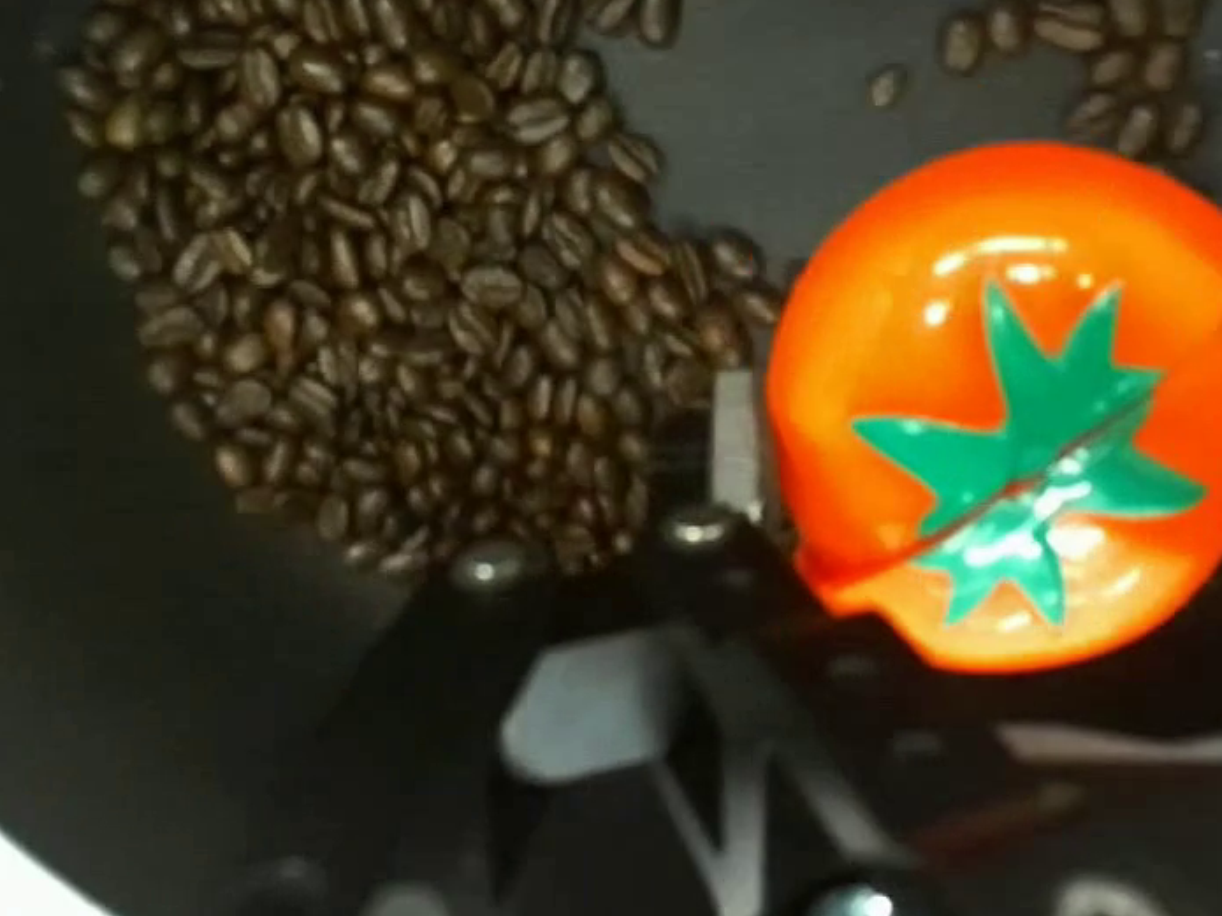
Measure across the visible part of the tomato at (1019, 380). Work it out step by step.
Actual size ~ 6.0 cm
Endpoints: (984, 149), (1062, 662)
Size in pixels = sqrt((1062 - 984)**2 + (662 - 149)**2) = 519 px
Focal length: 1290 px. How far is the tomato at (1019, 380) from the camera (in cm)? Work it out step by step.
Distance from the camera = focal length * actual size / size in pixels = 1290 * 6.0 / 519 = 14.9 cm
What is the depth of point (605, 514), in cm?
27.1
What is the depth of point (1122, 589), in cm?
14.7
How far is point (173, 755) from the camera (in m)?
0.220
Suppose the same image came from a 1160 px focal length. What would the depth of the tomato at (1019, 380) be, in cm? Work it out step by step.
Distance from the camera = focal length * actual size / size in pixels = 1160 * 6.0 / 519 = 13.4 cm
